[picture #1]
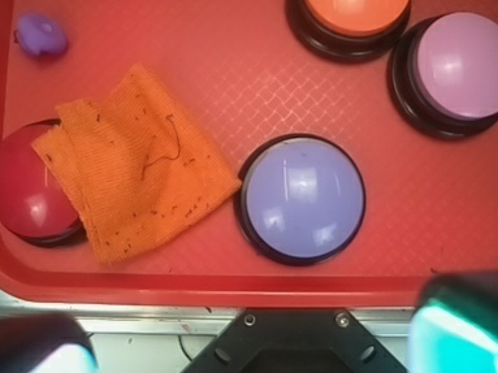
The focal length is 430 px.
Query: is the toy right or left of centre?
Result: left
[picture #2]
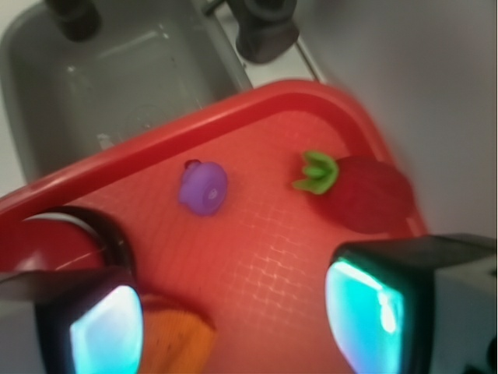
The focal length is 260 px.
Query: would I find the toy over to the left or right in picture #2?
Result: right
